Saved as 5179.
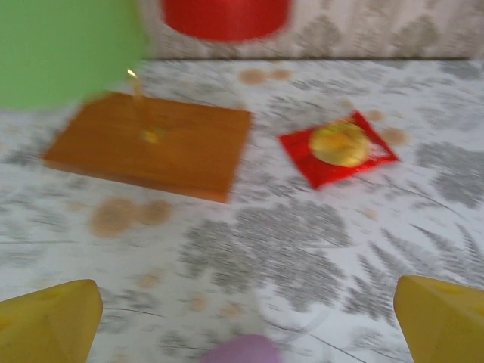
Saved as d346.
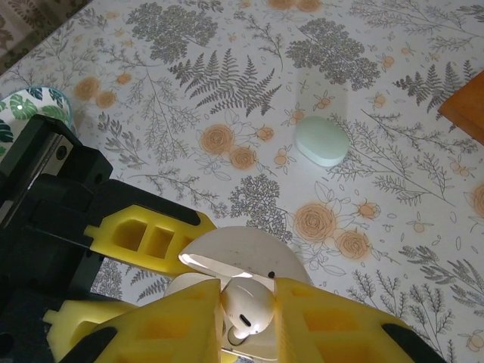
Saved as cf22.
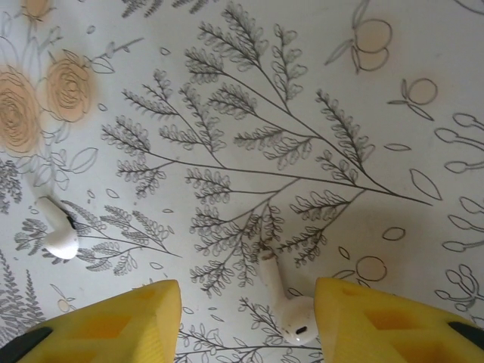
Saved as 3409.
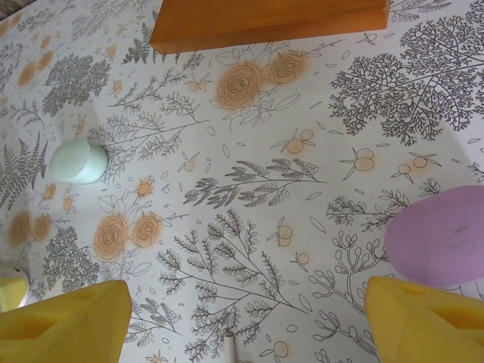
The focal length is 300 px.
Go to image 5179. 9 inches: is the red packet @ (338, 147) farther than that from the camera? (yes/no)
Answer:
Yes
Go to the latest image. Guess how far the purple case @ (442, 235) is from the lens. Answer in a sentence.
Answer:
The range from the camera to the purple case @ (442, 235) is 5.3 inches.
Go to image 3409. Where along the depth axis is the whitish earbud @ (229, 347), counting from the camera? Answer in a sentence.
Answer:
The camera is separated from the whitish earbud @ (229, 347) by 7.2 inches.
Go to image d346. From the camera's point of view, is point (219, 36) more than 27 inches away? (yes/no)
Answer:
No
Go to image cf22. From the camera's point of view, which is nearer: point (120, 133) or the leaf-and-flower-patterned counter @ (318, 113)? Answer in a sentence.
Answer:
From the camera's viewpoint, the closer of point (120, 133) and the leaf-and-flower-patterned counter @ (318, 113) is the leaf-and-flower-patterned counter @ (318, 113).
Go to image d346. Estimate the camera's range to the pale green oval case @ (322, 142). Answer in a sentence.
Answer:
The z-distance from the camera to the pale green oval case @ (322, 142) is 11.9 inches.
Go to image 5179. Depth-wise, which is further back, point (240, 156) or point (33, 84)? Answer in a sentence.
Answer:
Looking at point (240, 156) and point (33, 84), the one further back is point (240, 156).
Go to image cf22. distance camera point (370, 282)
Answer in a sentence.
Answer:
From where the picture was taken, point (370, 282) is about 3.8 inches away.
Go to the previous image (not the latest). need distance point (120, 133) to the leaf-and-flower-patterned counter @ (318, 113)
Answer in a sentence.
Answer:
A straight line from point (120, 133) to the leaf-and-flower-patterned counter @ (318, 113) would be 3.1 inches long.
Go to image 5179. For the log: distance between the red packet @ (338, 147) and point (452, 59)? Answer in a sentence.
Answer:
Measured in 3D, the distance from the red packet @ (338, 147) to point (452, 59) is 11.9 inches.
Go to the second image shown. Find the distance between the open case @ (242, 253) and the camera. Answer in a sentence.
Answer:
The camera is separated from the open case @ (242, 253) by 3.7 inches.
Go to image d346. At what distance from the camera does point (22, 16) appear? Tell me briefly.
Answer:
The scene depth at point (22, 16) is 19.7 inches.
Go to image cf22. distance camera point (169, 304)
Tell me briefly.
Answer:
The depth of point (169, 304) is 3.3 inches.
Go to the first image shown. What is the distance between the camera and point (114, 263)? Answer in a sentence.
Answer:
Relative to the camera, point (114, 263) sits at a depth of 10.3 inches.
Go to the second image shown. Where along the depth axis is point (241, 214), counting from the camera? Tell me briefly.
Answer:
The scene depth at point (241, 214) is 12.3 inches.
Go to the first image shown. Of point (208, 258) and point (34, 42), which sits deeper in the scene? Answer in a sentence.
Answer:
Ranking point (208, 258) and point (34, 42) by depth, the farther comes out as point (208, 258).
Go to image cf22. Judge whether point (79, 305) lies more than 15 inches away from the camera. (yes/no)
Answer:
No
